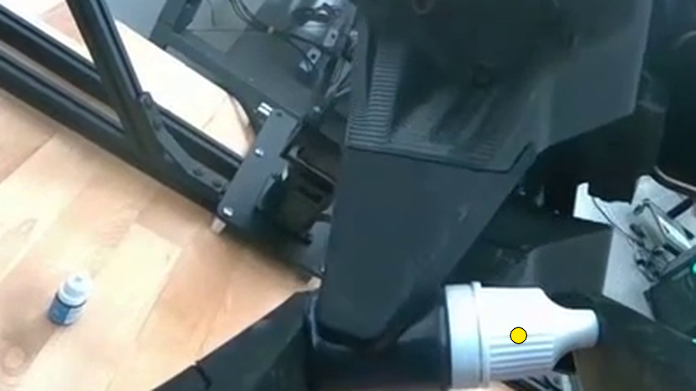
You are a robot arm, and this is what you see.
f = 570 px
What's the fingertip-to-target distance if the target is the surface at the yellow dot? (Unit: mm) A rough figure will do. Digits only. 21
